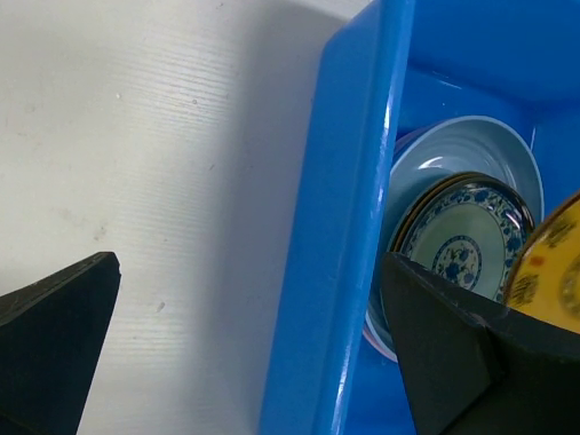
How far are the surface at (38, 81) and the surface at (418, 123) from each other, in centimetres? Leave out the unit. 28.2
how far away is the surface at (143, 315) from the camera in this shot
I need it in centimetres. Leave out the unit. 29.5
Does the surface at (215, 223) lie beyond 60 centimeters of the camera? No.
